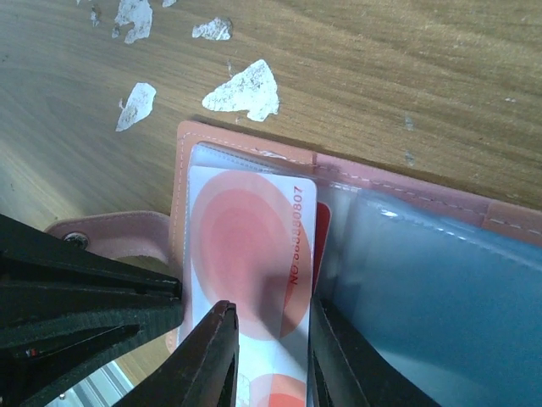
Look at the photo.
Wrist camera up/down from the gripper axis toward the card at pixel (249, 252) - up
